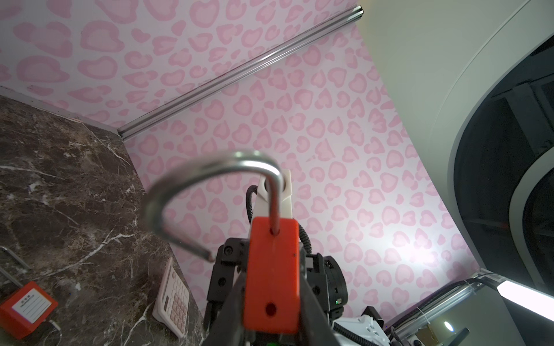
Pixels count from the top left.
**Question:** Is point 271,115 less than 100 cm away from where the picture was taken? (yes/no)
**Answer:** Yes

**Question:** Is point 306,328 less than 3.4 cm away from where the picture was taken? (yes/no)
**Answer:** No

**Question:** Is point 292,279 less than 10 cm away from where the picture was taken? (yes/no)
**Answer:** Yes

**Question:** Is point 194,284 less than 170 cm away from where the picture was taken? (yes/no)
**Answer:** Yes

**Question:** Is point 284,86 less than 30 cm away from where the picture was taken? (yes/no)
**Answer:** No

